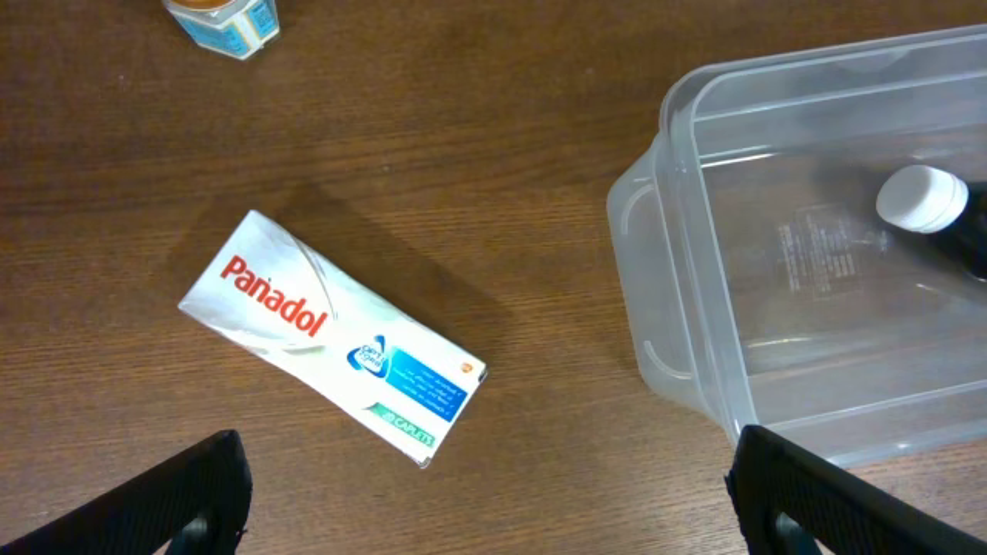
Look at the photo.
- how far from the dark bottle are the gripper tips right now
(in millimeters)
- about 262 mm
